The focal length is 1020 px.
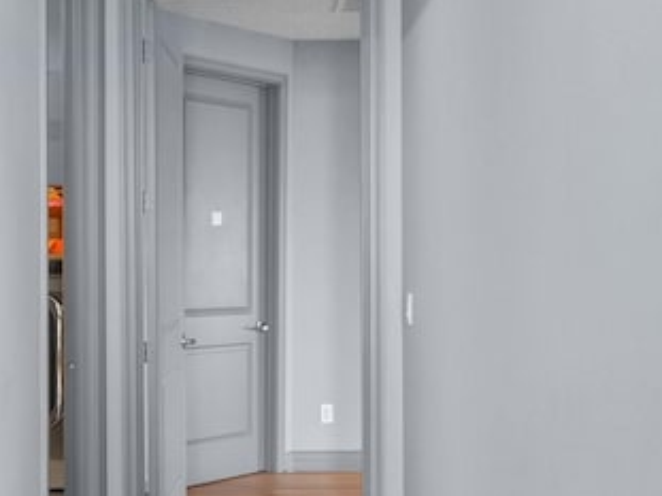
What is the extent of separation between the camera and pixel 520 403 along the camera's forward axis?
208cm

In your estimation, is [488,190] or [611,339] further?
[488,190]

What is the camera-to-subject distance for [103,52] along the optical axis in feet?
12.1

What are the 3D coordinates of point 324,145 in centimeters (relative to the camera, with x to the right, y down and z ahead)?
(-4, -59, 593)

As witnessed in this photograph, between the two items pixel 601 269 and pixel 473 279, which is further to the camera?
pixel 473 279

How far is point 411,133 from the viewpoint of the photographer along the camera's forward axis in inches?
139

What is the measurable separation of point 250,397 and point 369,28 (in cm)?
254

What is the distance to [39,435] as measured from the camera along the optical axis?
8.92 feet

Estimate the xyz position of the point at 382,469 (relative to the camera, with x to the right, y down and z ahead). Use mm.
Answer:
(186, 817, 3767)

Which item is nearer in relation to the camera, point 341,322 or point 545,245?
point 545,245

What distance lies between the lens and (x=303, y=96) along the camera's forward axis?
590 centimetres

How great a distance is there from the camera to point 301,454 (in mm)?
5854

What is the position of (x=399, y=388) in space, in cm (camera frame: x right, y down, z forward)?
(25, 52, 379)

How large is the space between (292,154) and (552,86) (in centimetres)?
406

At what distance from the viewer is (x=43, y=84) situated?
2.80 metres

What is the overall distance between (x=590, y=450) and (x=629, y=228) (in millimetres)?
379

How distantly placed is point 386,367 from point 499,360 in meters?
1.54

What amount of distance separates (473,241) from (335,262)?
11.1ft

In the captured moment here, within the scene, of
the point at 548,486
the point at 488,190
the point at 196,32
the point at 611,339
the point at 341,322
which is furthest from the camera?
the point at 341,322

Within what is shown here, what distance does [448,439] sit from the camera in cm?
285

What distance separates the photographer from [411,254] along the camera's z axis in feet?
11.6

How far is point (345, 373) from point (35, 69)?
3.53 meters

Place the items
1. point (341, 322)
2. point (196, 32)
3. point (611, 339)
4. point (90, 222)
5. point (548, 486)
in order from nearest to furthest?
1. point (611, 339)
2. point (548, 486)
3. point (90, 222)
4. point (196, 32)
5. point (341, 322)
